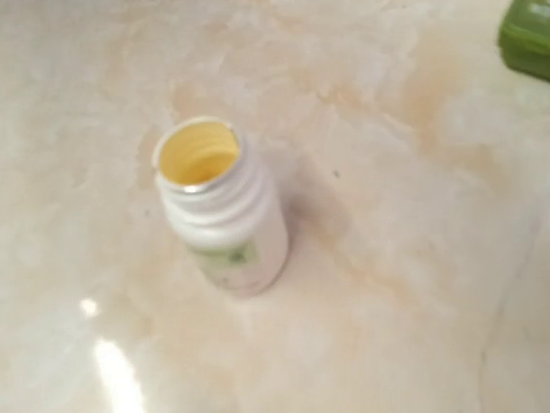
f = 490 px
From this vantage point, how far off is the surface at column 453, row 210 (centimetres)? Leave out the unit.
=> 14.5
Need depth of the surface at column 344, row 373 from the camera. Give it in centimetres. Leave out the unit.
=> 12.5
Checking: how far is the surface at column 308, row 219 from my camera right now (centimetres)? Leave out the unit.
=> 15.2
How much further from the camera does the surface at column 24, row 113 appear to be than the surface at column 5, row 310 (centimetres)? Leave out the unit.
=> 5.4
Tell me how far into the scene the surface at column 533, row 146 sits, measured from the camera. Give it in centimetres. Leave out the unit.
=> 15.2
In this picture, how far from the camera is the surface at column 214, row 279 (centimetres)? Leave out the unit.
=> 13.4
Please compute the straight-line distance between the surface at column 344, row 373 and the surface at column 5, row 310. Give it in centimetres. Leave out the unit.
=> 11.3
